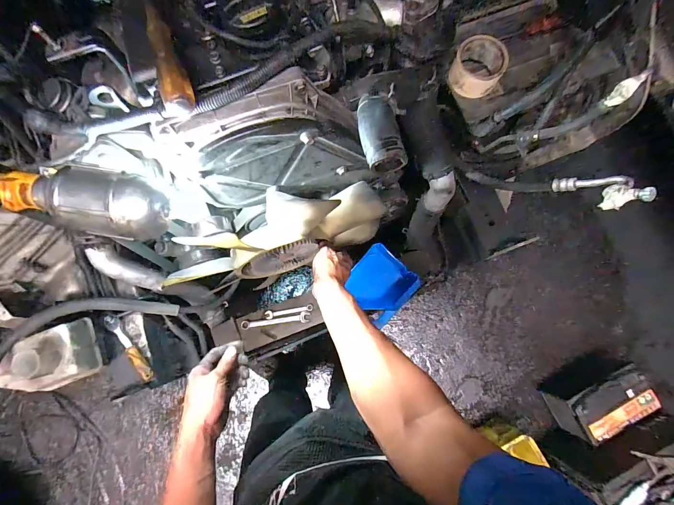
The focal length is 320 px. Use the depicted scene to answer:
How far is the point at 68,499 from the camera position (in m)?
1.190

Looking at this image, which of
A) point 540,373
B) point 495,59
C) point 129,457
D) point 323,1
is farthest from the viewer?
point 540,373

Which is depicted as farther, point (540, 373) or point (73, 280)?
point (540, 373)

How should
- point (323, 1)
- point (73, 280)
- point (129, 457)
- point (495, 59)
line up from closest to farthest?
point (323, 1), point (495, 59), point (73, 280), point (129, 457)

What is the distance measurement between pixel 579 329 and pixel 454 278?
49.8 centimetres

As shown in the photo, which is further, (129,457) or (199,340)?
(129,457)

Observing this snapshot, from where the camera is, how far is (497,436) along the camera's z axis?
1233 mm

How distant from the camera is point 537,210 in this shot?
4.767ft

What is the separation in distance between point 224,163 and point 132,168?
5.43 inches

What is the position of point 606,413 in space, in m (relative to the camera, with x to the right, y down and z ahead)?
(0.967, 0.579, 1.158)

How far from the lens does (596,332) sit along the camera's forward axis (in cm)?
122.2

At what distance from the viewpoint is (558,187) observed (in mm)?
580

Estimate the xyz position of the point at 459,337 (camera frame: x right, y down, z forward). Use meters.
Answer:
(0.516, 0.358, 1.366)

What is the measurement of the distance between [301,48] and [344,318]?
13.96 inches

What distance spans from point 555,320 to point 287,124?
1401 mm

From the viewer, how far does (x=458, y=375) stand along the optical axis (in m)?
1.337

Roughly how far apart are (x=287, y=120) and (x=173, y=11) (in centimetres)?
20.7

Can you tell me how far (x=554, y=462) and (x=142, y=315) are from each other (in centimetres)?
140.0

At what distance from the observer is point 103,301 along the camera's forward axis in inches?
28.56

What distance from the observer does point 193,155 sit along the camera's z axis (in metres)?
0.390

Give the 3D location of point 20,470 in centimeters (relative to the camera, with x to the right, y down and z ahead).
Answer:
(-117.1, 80.7, 119.4)

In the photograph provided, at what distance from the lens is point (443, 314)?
137.7 cm

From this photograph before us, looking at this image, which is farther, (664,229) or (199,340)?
(664,229)
